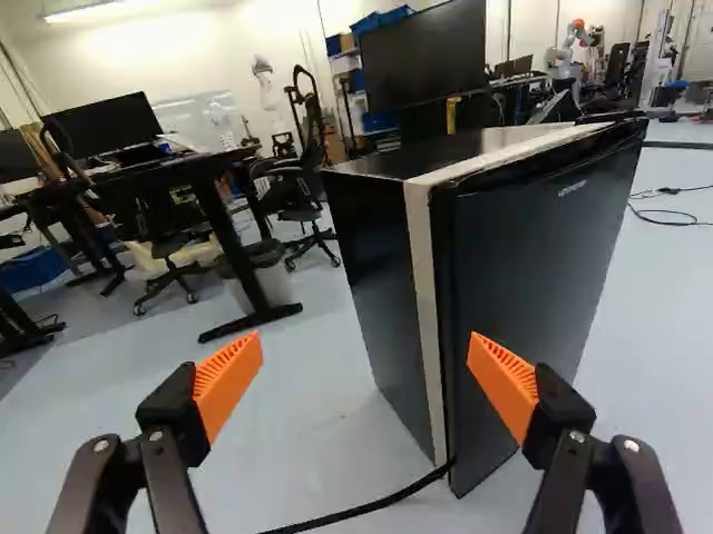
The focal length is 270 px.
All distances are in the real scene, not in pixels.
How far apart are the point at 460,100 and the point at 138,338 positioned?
4767 mm

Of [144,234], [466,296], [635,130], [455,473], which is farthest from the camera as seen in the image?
[144,234]

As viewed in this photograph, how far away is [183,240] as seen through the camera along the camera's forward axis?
1.803 metres

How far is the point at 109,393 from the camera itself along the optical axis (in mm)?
1238

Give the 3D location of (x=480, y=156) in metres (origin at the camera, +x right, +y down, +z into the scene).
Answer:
(0.165, -0.182, 0.387)

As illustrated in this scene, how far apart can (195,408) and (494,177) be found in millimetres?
356

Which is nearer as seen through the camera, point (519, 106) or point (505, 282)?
point (505, 282)

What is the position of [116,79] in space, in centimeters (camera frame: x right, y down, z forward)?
(-338.0, -270.6, 340.2)

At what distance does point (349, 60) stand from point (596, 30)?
6313 millimetres

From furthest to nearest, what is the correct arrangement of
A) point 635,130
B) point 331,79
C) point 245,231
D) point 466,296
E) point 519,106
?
point 519,106
point 331,79
point 245,231
point 635,130
point 466,296

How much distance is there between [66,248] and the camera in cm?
310.0

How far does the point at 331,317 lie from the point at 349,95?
3980 mm

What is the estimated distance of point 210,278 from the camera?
2.201m

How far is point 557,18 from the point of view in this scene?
525.6 cm

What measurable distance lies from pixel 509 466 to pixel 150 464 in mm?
875

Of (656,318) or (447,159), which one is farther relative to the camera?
(656,318)

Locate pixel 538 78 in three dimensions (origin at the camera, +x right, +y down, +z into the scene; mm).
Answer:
(3462, -4112, 5278)

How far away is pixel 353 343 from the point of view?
1223mm

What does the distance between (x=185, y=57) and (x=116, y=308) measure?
3659 millimetres

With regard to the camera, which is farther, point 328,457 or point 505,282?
point 328,457

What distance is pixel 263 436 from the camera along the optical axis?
90.9 cm

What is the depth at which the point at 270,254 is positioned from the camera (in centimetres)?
140.0

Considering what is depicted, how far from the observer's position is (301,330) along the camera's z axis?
1.365m
